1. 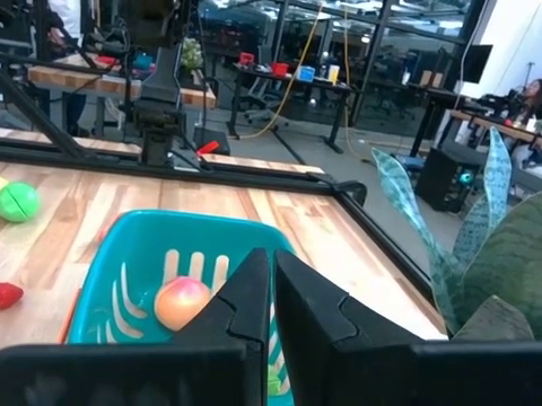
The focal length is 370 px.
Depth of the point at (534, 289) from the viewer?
I'd estimate 25.5 centimetres.
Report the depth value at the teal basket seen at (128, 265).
41.7 centimetres or so.
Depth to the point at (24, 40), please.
About 192.7 centimetres.
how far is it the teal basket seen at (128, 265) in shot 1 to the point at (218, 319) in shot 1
Close to 38.9 centimetres.
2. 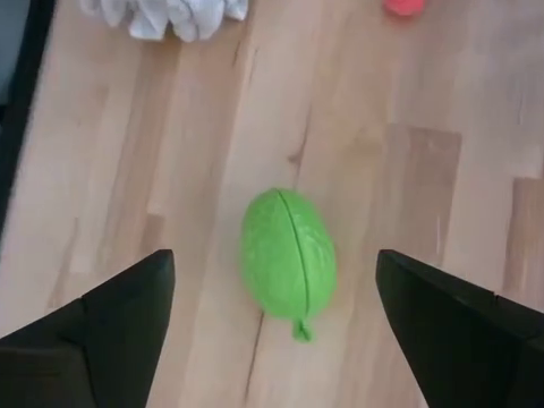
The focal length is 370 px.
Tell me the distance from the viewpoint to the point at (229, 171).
It's 23.1 centimetres away.
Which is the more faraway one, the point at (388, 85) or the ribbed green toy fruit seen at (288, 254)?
That's the point at (388, 85).
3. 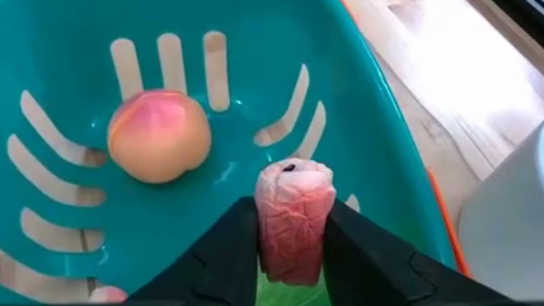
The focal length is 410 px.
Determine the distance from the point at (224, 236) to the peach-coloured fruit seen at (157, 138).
Looks like 12.7 centimetres.
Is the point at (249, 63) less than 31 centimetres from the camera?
yes
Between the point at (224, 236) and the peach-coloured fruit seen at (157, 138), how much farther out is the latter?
Estimated 11.6 centimetres.
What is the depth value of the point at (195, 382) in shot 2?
Looks like 24.3 centimetres.
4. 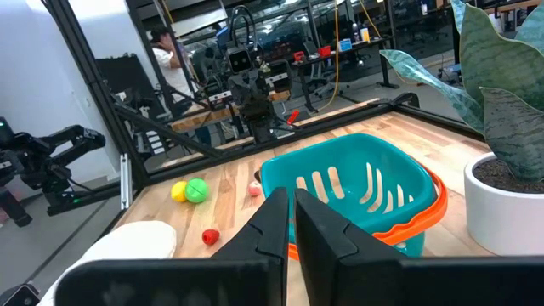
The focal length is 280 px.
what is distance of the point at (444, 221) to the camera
The point at (444, 221) sits about 32.5 centimetres away.
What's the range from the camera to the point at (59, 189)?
Looks like 77.7 centimetres.
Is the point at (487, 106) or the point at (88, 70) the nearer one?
I'd say the point at (487, 106).
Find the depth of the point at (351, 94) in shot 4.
About 367.9 centimetres.
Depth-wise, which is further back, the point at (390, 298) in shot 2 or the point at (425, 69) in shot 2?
Farther: the point at (425, 69) in shot 2
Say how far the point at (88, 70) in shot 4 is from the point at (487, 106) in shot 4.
~81.2 centimetres
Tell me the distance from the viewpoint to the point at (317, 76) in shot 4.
Estimated at 366.1 centimetres.
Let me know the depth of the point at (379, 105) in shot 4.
Depth: 77.8 centimetres.
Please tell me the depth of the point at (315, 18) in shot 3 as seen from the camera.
The point at (315, 18) in shot 3 sits about 20.1 centimetres away.
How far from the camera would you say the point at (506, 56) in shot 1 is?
The point at (506, 56) in shot 1 sits about 425.1 centimetres away.
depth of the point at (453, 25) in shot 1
Its depth is about 459.6 centimetres.
